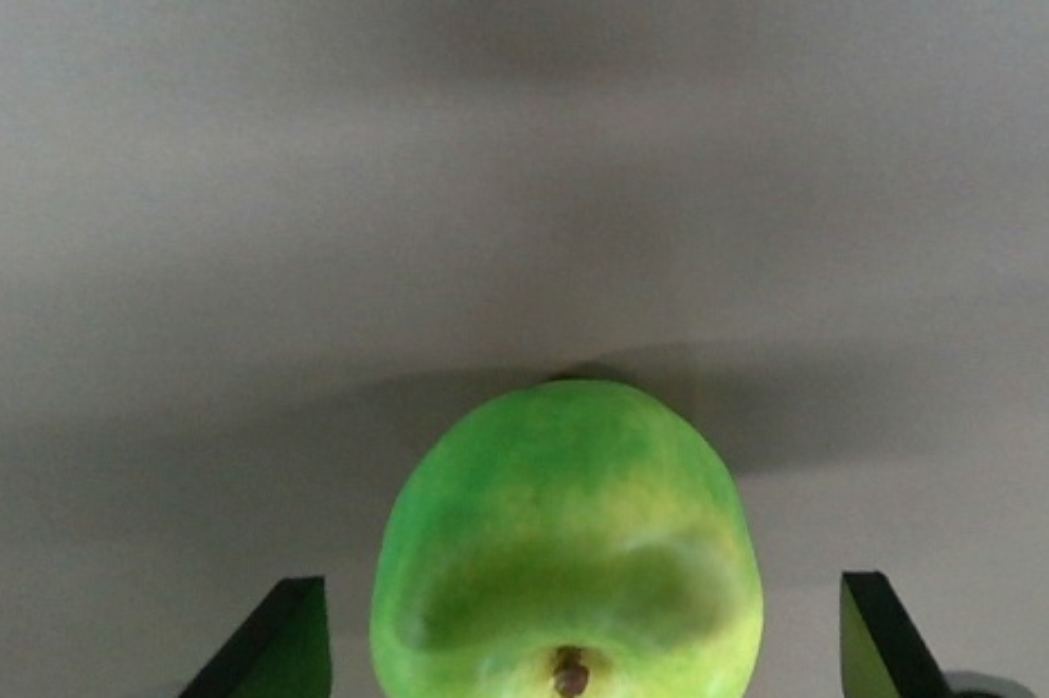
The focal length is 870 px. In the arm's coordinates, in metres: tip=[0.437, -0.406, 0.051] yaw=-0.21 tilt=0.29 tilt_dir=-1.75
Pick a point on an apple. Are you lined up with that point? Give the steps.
Apple: pixel (570, 591)
Going straight down, the gripper lands at: (585, 590)
Gap right in the image ≈ -0.003 m
Gap up in the image ≈ 0.003 m
Image right, in the arm's axes = (cos(yaw), sin(yaw)) = (cos(-0.21), sin(-0.21)) = (0.978, -0.208)
Image up, in the arm's axes = (-sin(yaw), cos(yaw)) = (0.208, 0.978)
Move = gap right · image right + gap up · image up = -0.003 · (0.978, -0.208) + 0.003 · (0.208, 0.978) = (-0.002, 0.004) m
New position = tip + move = (0.437, -0.406) + (-0.002, 0.004) = (0.435, -0.402) m
Distance to move = √((-0.002)² + 0.004²) = 0.004 m
Lined up (within 0.02 m)? 0.004 < 0.02, so yes
